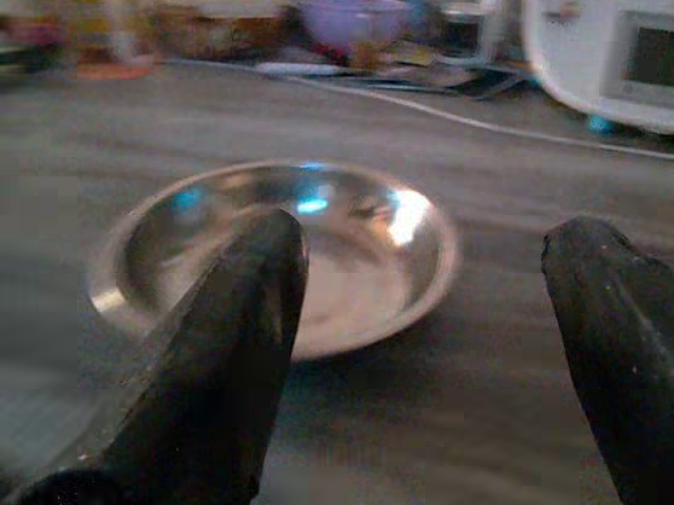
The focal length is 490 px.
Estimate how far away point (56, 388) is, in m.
0.151
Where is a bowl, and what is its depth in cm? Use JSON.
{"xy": [382, 21], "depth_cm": 53.8}
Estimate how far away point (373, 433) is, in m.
0.144
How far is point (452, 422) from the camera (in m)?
0.149
